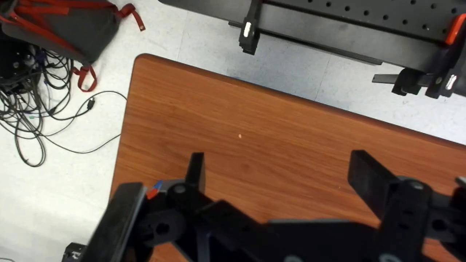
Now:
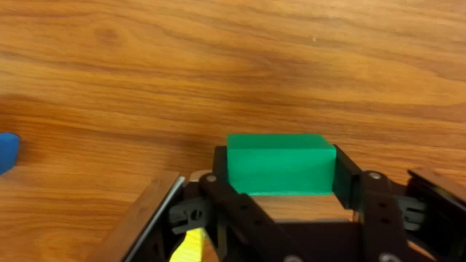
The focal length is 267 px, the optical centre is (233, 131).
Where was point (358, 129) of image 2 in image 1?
hidden
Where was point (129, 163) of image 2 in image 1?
hidden
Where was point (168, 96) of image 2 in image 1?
[265, 196]
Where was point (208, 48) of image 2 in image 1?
[288, 181]
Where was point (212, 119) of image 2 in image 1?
[282, 210]
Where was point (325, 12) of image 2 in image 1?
hidden
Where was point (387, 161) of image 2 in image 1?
hidden
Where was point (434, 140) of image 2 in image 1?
hidden
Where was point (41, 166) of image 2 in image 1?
hidden
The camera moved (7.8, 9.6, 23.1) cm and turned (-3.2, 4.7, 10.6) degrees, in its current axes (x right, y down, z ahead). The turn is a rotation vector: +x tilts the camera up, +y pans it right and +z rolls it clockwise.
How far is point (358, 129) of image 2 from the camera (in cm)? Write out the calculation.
Same point in image 1: hidden, so can't triangulate
Estimated depth: about 19.9 cm
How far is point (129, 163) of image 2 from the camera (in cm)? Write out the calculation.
Same point in image 1: hidden, so can't triangulate
Estimated depth: about 21.1 cm
